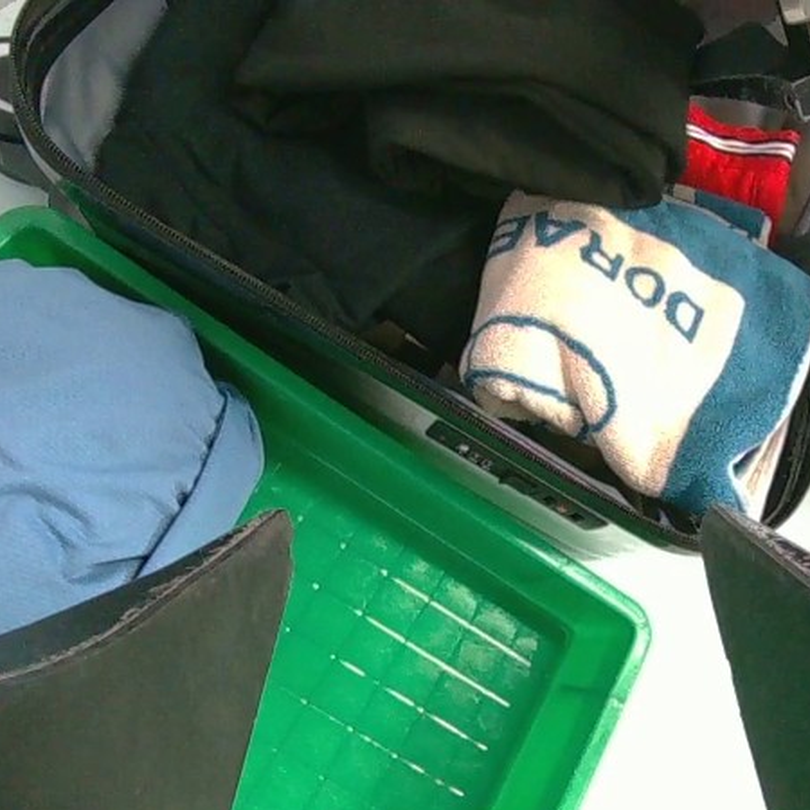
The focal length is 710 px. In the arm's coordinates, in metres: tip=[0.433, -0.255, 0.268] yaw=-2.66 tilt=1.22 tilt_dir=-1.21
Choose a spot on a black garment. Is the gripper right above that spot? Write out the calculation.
Black garment: pixel (485, 98)
Going straight down, the gripper lands at: (348, 607)
Gap right in the picture ~ 0.034 m
Gap up in the picture ~ 0.224 m
Picture right, in the arm's axes = (cos(yaw), sin(yaw)) = (cos(-2.66), sin(-2.66)) = (-0.886, -0.463)
Picture up, in the arm's axes = (-sin(yaw), cos(yaw)) = (0.463, -0.886)
Move = gap right * picture right + gap up * picture up = 0.034 * (-0.886, -0.463) + 0.224 * (0.463, -0.886) = (0.074, -0.214) m
New position = tip + move = (0.433, -0.255) + (0.074, -0.214) = (0.507, -0.469) m
Distance to move = sqrt(0.074**2 + (-0.214)**2) = 0.226 m
Lined up (within 0.02 m)? 0.226 >= 0.02, so no
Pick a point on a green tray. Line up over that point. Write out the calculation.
Green tray: pixel (456, 666)
Going straight down, the gripper lands at: (348, 607)
Gap right in the picture ~ 0.060 m
Gap up in the picture ~ -0.030 m
Picture right, in the arm's axes = (cos(yaw), sin(yaw)) = (cos(-2.66), sin(-2.66)) = (-0.886, -0.463)
Picture up, in the arm's axes = (-sin(yaw), cos(yaw)) = (0.463, -0.886)
Move = gap right * picture right + gap up * picture up = 0.060 * (-0.886, -0.463) + (-0.030) * (0.463, -0.886) = (-0.067, -0.001) m
New position = tip + move = (0.433, -0.255) + (-0.067, -0.001) = (0.366, -0.256) m
Distance to move = sqrt((-0.067)**2 + (-0.001)**2) = 0.067 m
Lined up before the move (within 0.02 m)? 0.067 >= 0.02, so no
